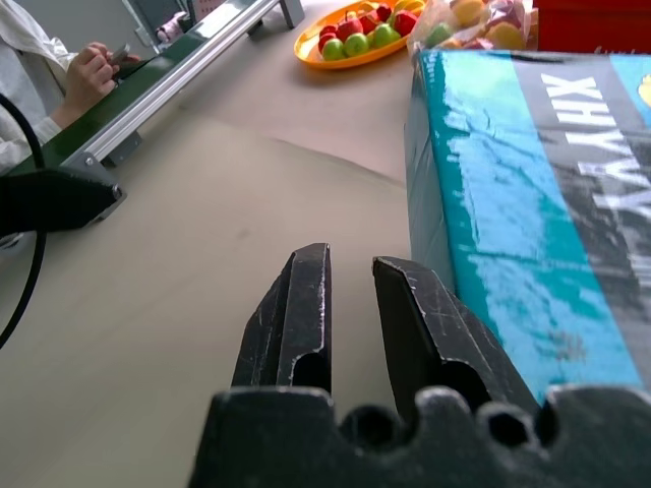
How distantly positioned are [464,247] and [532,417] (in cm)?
7.0

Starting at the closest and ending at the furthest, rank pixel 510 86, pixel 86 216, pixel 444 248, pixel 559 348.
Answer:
pixel 559 348 → pixel 444 248 → pixel 510 86 → pixel 86 216

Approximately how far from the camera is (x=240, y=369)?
6.3cm

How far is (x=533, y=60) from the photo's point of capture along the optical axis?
17.9 centimetres

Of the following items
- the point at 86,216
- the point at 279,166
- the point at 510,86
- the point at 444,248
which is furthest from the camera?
the point at 279,166

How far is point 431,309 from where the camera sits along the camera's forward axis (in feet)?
0.241

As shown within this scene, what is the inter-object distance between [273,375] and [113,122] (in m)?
0.505

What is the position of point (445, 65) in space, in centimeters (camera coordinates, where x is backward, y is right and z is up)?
(-18.5, 5.7, 8.2)

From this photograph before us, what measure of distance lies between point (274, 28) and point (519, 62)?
698 mm

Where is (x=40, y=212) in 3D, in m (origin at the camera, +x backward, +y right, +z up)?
(-0.207, -0.146, 0.016)

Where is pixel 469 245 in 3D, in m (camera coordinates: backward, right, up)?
(-0.124, 0.046, -0.001)

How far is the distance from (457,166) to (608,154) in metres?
0.057

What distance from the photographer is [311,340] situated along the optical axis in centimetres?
6.4

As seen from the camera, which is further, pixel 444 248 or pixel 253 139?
pixel 253 139

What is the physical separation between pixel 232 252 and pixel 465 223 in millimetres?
264

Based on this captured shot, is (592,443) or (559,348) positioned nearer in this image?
(592,443)

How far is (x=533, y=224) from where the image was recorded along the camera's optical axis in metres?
0.127

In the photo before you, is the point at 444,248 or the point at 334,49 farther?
the point at 334,49

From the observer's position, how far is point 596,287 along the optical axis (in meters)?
0.116

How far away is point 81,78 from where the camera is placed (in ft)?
2.384

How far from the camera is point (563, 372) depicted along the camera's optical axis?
0.334 feet

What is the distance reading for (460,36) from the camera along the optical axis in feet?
1.245

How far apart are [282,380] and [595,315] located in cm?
9.6
